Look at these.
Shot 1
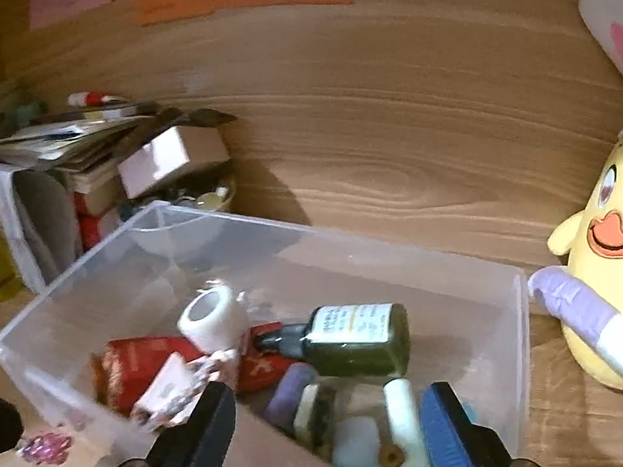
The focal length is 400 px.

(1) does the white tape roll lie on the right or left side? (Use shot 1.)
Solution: left
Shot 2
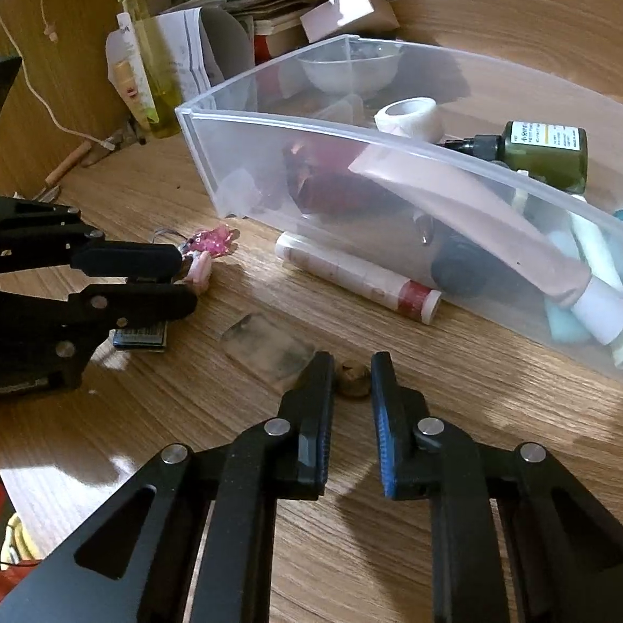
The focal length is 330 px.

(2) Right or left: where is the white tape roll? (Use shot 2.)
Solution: right
